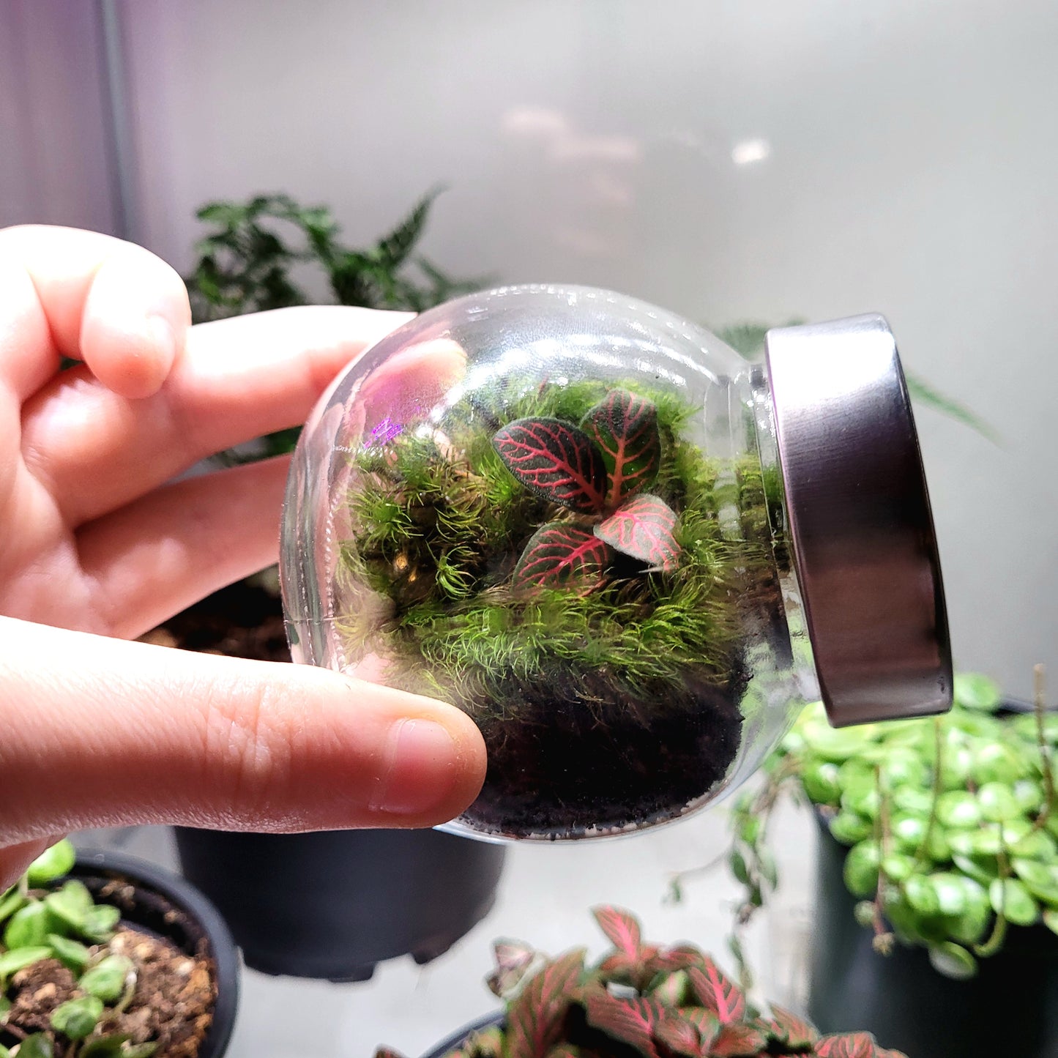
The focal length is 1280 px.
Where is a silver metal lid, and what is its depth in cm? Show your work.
Location: (860, 522)
Edge pixels: (825, 325), (892, 718)
Size in the image = sqrt((892 - 825)**2 + (718 - 325)**2) = 399 px
Actual size ~ 4.9 cm
Distance = focal length * actual size / size in the image = 1280 * 4.9 / 399 = 15.7 cm
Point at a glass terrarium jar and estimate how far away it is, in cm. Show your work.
Location: (619, 545)
Edge pixels: (285, 513), (936, 577)
Size in the image = sqrt((936 - 285)**2 + (577 - 513)**2) = 654 px
Actual size ~ 8.7 cm
Distance = focal length * actual size / size in the image = 1280 * 8.7 / 654 = 17.0 cm
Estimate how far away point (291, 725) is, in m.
0.158
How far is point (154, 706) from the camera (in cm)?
15.7
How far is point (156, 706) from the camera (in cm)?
15.7
